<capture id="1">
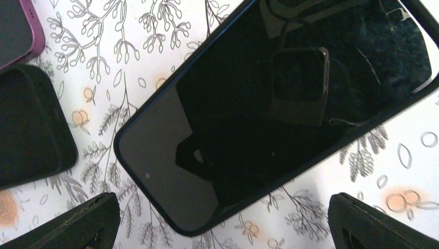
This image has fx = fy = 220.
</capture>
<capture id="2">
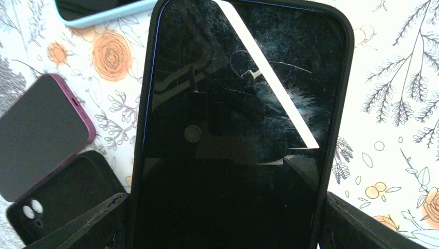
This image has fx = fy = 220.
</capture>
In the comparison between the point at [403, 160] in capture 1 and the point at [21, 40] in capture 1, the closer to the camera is the point at [403, 160] in capture 1.
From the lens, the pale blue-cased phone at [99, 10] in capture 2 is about 164 millimetres away.
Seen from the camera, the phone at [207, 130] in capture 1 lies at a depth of 113 millimetres.
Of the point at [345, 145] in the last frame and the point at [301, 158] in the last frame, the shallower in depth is the point at [301, 158] in the last frame.
